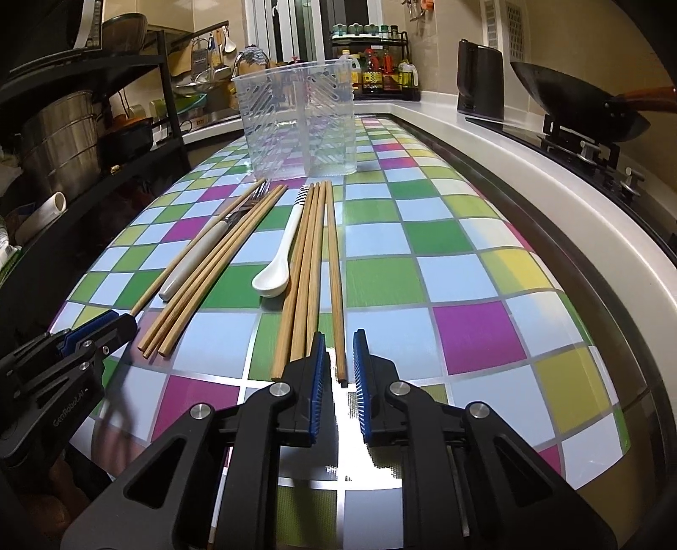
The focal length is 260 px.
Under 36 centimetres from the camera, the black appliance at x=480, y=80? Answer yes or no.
no
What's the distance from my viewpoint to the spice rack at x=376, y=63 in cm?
about 95.3 centimetres
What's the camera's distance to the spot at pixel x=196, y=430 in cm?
about 5.3 centimetres
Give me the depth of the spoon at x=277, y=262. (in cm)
about 17.6 centimetres
